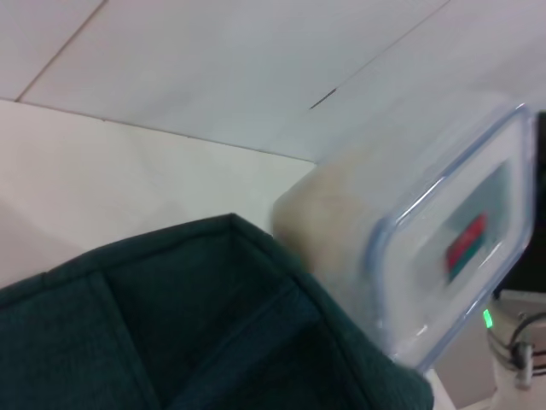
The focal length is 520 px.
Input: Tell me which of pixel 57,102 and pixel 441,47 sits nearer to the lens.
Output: pixel 57,102
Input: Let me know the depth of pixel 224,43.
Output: 488 millimetres
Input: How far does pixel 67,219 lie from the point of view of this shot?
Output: 405 millimetres
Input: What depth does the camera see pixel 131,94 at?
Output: 494 millimetres
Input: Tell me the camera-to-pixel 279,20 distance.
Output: 494 millimetres
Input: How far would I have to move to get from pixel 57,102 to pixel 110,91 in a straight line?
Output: 47 millimetres
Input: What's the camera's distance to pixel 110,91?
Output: 476 millimetres
